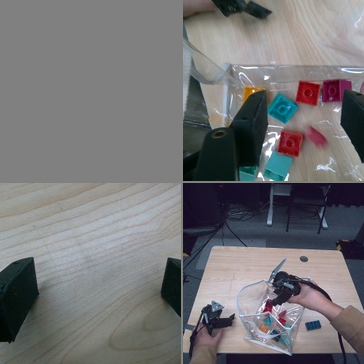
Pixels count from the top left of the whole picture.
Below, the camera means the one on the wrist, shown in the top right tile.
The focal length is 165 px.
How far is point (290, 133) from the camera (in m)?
0.235
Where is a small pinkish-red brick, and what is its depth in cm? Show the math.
Pixel: (316, 136)
Opposite edges: (306, 130), (326, 145)
Apparent span = √((326 - 306)² + (145 - 130)²) = 25 px
True span ≈ 3.7 cm
Depth = focal length · true span / apparent span = 165 · 3.7 / 25 = 24.4 cm
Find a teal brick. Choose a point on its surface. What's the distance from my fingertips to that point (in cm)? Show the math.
Where the fingertips would meet: at (304, 100), depth ≈ 11.2 cm
Teal brick: at (282, 108), depth ≈ 24.7 cm
Ahead = object depth - fingertip depth = 24.7 - 11.2 = 13.5 cm
Right of the fingertips ≈ -2.1 cm
Down from the fingertips ≈ 2.0 cm
Distance = √(ahead² + right² + down²) = √(13.5² + (-2.1)² + 2.0²) = 13.8 cm
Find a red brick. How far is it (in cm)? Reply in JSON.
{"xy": [307, 93], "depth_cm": 24.5}
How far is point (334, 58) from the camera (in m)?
0.265
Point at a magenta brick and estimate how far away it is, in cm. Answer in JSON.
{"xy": [336, 90], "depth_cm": 23.7}
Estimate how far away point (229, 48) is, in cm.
28.1
